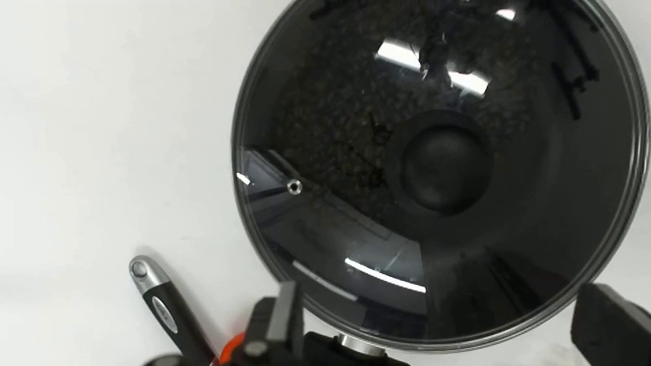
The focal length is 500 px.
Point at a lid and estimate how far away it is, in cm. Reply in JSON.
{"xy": [440, 139], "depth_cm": 39.2}
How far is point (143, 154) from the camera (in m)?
0.43
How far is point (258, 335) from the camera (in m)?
0.12
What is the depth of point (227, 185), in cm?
43.5
